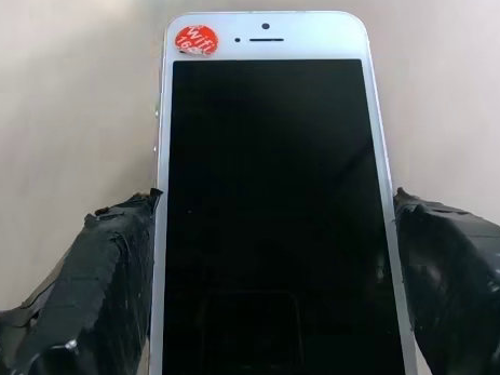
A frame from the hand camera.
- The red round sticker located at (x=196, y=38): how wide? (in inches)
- 0.5 in
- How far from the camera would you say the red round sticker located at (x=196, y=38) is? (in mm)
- 125 mm
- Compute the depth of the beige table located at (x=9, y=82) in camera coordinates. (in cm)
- 13.6 cm
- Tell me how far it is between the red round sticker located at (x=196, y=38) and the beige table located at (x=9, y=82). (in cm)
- 6.3 cm
